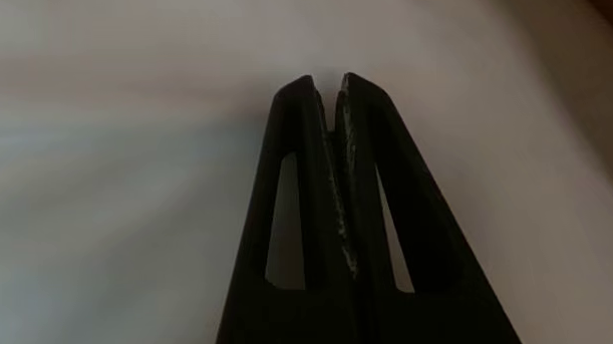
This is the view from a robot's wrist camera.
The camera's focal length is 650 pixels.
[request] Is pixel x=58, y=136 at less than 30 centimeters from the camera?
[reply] yes
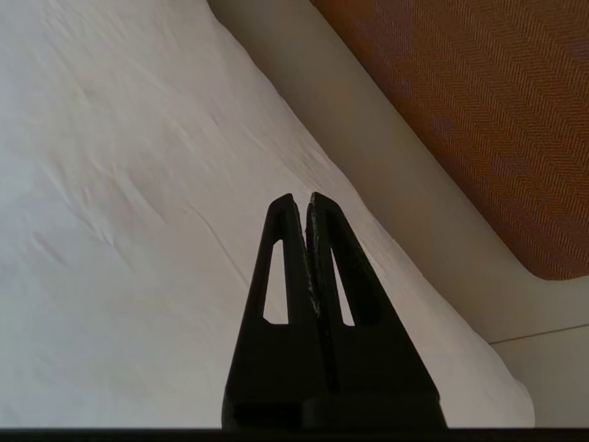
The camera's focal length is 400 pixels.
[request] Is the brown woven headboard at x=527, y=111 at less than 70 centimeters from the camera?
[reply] yes
